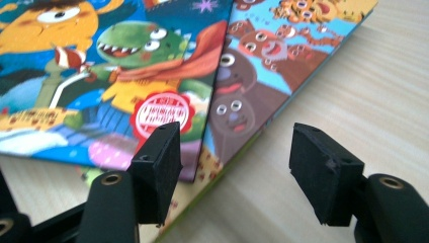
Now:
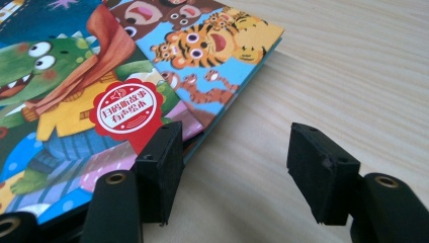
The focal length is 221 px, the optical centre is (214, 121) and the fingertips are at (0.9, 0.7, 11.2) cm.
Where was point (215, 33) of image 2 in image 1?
[319, 2]
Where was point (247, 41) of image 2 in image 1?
[347, 8]
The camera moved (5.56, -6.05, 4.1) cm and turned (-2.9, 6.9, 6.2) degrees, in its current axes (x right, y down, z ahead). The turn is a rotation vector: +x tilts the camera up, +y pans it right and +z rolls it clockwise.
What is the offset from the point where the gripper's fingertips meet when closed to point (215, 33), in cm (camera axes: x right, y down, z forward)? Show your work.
Match in image 1: (319, 2)
Lens distortion: small
Corrected for the turn = (319, 2) rotated by (2.9, -6.9, -6.2) degrees = (277, -16)
Shift in x = 277 - 215 = 62 px
Pixels from centre = 277 - 214 = 63 px
Depth = (focal length × move right - pixels from centre × move ahead) / shift = (221 × 5.56 - 63 × 4.1) / 62 = (1228.76 - 258.3) / 62 = 970.46 / 62 = 15.7 cm
Right of the camera = (x - centre x) × depth / focal length = (215 - 214) × 15.7 / 221 = 0.1 cm
Down from the camera = (y - centre y) × depth / focal length = (33 - 121) × 15.7 / 221 = -6.3 cm
From the fingertips = (right, down, depth) - fingertips = (0.1, -6.3, 15.7) - (0.9, 0.7, 11.2) = (-0.8, -7.0, 4.5) cm
Between the fingers? no
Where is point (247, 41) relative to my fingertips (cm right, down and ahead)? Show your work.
Match in image 1: (347, 8)
Lens distortion: small
Corrected for the turn = (347, 8) rotated by (2.9, -6.9, -6.2) degrees = (303, -11)
Shift in x = 303 - 247 = 56 px
Pixels from centre = 303 - 214 = 89 px
Depth = (focal length × move right - pixels from centre × move ahead) / shift = (221 × 5.56 - 89 × 4.1) / 56 = (1228.76 - 364.9) / 56 = 863.86 / 56 = 15.4 cm
Right of the camera = (x - centre x) × depth / focal length = (247 - 214) × 15.4 / 221 = 2.3 cm
Down from the camera = (y - centre y) × depth / focal length = (41 - 121) × 15.4 / 221 = -5.6 cm
From the fingertips = (right, down, depth) - fingertips = (2.3, -5.6, 15.4) - (0.9, 0.7, 11.2) = (1.4, -6.3, 4.2) cm
Between the fingers? no
